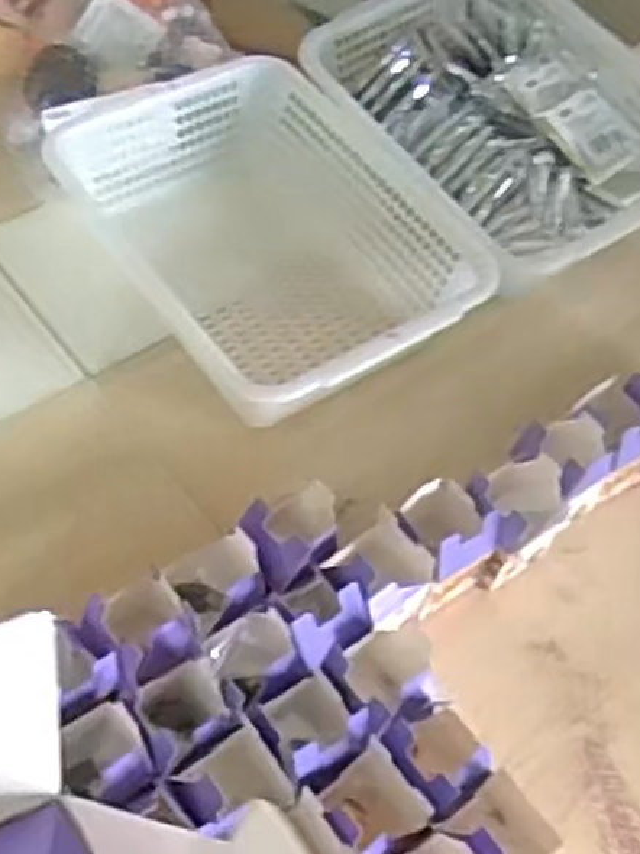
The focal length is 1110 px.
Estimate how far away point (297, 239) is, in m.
0.936
